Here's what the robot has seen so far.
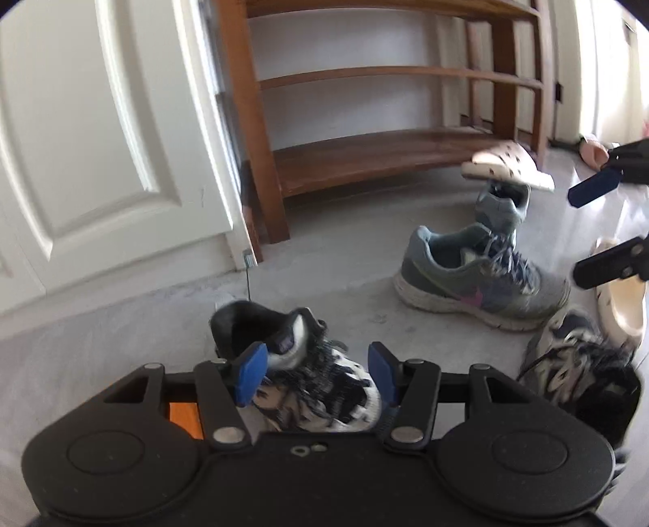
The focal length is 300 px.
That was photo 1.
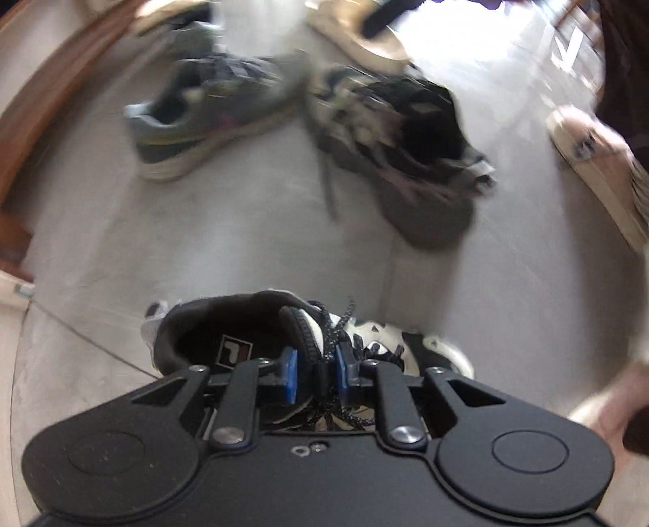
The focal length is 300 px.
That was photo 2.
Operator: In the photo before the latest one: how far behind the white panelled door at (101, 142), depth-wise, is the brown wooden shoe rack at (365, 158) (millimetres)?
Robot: It's 296 mm farther away.
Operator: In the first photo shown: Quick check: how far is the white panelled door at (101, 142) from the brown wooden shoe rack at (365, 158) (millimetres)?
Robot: roughly 430 mm
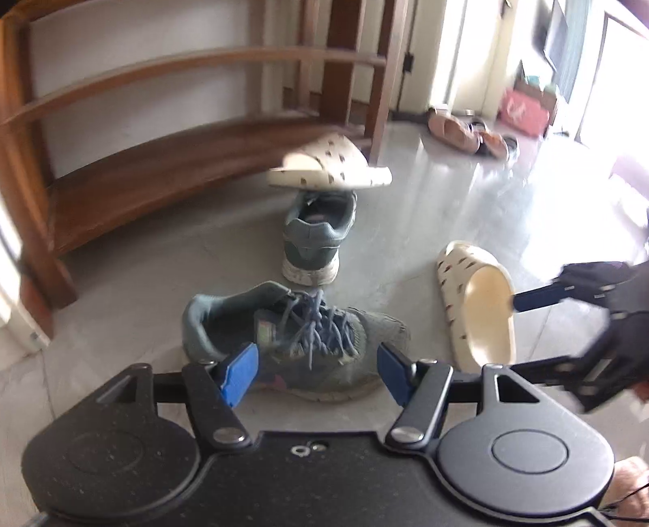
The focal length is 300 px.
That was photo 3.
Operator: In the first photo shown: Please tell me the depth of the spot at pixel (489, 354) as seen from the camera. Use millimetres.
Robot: Estimated at 290 mm.
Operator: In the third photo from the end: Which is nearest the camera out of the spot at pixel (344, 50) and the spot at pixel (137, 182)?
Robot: The spot at pixel (137, 182) is nearer the lens.
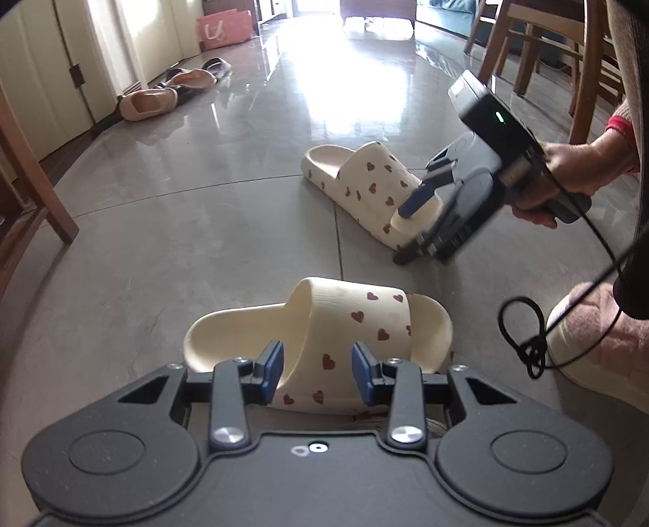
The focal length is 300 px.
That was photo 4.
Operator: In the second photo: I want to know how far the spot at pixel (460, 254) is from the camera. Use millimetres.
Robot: The spot at pixel (460, 254) sits about 269 mm away.
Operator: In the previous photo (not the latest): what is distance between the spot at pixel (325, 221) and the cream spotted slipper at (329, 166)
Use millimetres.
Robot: ~87 mm
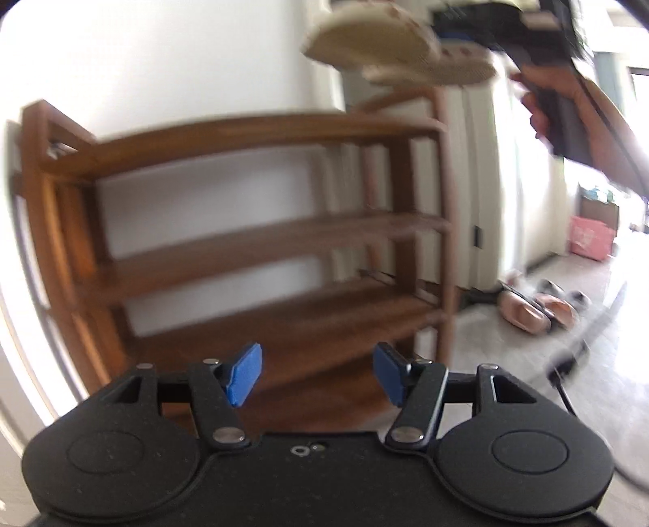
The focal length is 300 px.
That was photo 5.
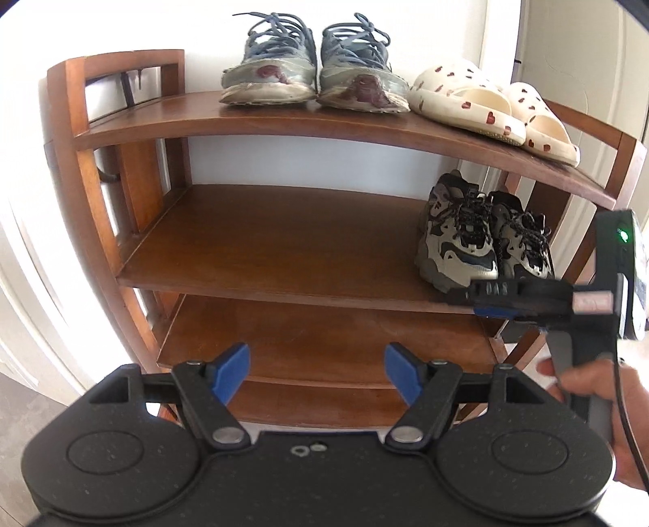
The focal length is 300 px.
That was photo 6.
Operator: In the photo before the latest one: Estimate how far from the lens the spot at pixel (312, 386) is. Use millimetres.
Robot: Approximately 685 mm.
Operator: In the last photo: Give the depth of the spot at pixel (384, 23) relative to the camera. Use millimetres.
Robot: Roughly 392 mm from the viewpoint.
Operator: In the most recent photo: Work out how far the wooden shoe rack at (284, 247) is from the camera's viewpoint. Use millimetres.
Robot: 403 mm or so.
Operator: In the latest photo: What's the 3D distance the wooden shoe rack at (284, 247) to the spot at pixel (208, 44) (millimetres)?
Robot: Straight line: 417 mm.
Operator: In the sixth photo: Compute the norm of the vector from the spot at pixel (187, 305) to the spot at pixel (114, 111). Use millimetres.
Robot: Somewhere around 374 mm.
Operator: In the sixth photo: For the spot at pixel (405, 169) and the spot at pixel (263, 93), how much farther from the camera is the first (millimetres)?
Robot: The spot at pixel (405, 169) sits 335 mm further back.
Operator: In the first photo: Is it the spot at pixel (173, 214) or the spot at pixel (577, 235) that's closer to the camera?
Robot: the spot at pixel (173, 214)
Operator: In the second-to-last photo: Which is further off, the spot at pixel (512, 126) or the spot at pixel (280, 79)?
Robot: The spot at pixel (512, 126) sits farther back.
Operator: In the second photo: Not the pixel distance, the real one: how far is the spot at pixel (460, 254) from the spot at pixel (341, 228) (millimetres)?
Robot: Roughly 118 mm.
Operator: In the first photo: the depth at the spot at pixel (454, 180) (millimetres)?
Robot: Looks like 644 mm.
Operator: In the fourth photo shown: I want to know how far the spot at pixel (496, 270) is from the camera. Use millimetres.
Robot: Estimated at 325 mm.
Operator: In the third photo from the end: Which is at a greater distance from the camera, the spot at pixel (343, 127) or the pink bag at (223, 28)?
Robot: Probably the pink bag at (223, 28).
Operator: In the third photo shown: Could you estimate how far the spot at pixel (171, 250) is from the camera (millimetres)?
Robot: 414 mm from the camera.
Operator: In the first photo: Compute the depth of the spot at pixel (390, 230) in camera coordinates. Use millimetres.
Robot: Roughly 497 mm from the viewpoint.
